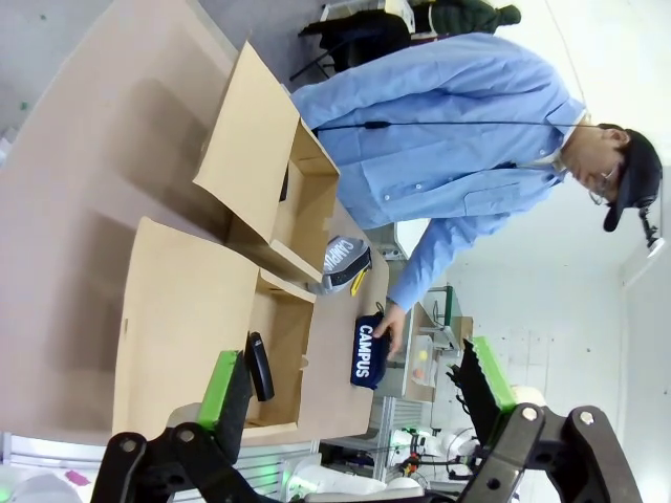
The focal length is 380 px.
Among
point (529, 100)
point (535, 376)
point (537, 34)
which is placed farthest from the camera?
point (535, 376)

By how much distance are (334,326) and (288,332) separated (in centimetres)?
28.1

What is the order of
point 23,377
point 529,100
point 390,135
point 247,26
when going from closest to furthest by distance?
point 23,377 < point 529,100 < point 390,135 < point 247,26

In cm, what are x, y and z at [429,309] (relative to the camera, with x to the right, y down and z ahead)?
(61.0, 34.0, 240.8)

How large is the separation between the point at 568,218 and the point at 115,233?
3.272 m

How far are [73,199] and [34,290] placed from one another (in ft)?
0.361

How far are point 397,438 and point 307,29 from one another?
2.563 meters

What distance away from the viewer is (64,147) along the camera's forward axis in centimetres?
33.1

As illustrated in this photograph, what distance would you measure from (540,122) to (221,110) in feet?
2.071

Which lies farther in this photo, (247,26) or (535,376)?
(535,376)

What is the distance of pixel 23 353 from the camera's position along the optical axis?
28.5cm

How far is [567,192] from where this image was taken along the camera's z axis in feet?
8.442

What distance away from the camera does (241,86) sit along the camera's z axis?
45.7 cm

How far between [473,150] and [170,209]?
0.607 m

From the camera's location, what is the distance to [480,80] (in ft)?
2.131

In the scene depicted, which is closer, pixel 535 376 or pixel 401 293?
pixel 401 293

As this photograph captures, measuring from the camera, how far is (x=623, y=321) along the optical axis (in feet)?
9.110

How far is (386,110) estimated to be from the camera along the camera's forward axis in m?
0.760

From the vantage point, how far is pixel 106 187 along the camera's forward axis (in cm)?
38.8

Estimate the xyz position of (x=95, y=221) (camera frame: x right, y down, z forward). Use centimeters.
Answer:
(-27.6, -4.1, 37.7)

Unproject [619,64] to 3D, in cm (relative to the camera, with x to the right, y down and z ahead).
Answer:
(192.1, -130.8, 181.1)

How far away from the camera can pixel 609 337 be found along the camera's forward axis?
276.8cm

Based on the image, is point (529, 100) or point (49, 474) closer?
point (49, 474)
